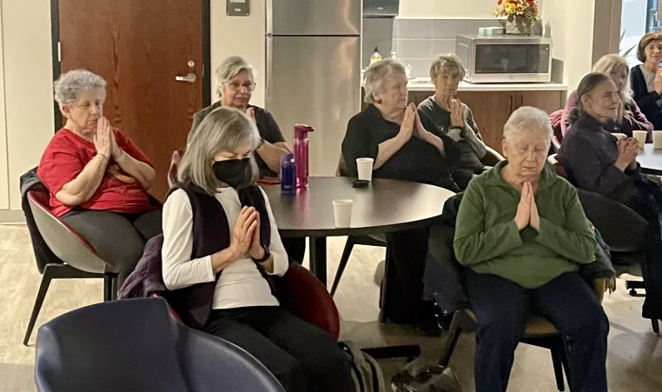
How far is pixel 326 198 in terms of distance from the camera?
3281 mm

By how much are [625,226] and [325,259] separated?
1203 mm

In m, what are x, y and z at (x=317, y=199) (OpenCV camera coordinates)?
(-0.05, 0.01, 3.27)

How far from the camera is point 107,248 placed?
3.35 m

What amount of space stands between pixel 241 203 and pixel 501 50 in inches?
156

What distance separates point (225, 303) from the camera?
100 inches

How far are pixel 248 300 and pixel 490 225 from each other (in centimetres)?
84

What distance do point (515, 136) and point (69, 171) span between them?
173cm

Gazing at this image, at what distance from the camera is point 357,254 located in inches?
204

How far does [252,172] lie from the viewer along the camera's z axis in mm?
2686

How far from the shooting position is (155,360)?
1799mm

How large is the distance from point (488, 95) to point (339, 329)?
3.84 metres

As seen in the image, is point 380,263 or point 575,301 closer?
point 575,301

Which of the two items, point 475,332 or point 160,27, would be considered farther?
point 160,27

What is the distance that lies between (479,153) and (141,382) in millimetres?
2769

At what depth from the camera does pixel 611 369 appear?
345 cm

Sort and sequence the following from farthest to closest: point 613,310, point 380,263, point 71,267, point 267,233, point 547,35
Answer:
point 547,35, point 380,263, point 613,310, point 71,267, point 267,233

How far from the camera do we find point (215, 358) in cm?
176

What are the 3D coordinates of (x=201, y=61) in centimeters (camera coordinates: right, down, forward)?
(-83, -87, 567)

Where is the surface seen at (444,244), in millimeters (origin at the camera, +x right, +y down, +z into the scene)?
(381, 164, 2947)

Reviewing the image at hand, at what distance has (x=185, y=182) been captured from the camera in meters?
2.59

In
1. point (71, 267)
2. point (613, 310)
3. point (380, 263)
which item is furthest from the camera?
point (380, 263)

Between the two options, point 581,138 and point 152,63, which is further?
point 152,63
